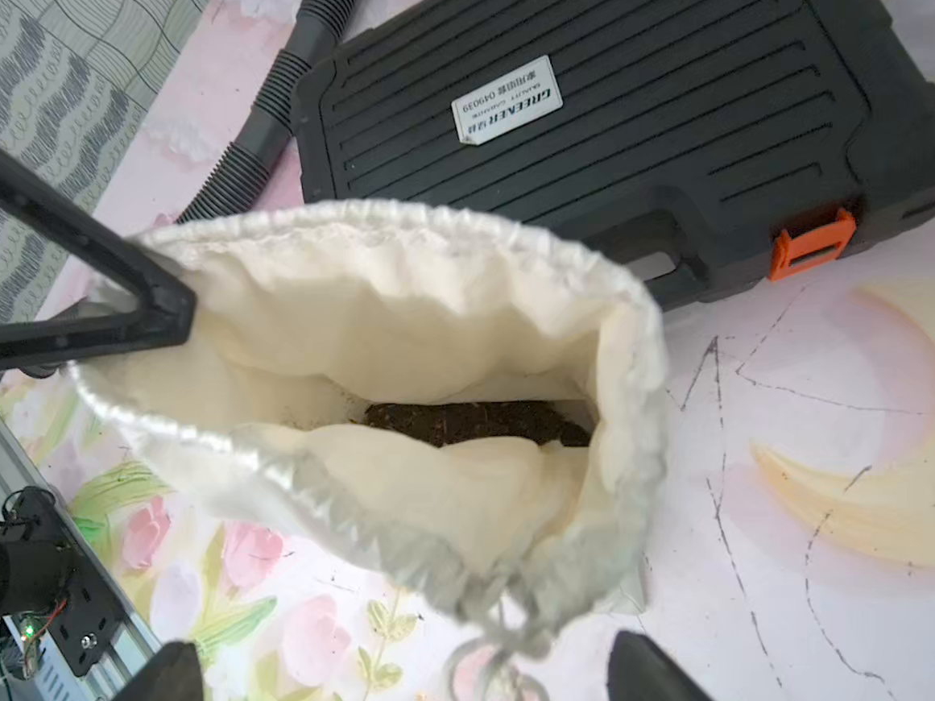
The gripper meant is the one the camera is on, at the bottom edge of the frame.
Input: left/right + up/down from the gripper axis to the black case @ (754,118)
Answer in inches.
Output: Right by 7.6in, then up by 2.6in.
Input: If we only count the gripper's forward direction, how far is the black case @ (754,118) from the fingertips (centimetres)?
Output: 26.3cm.
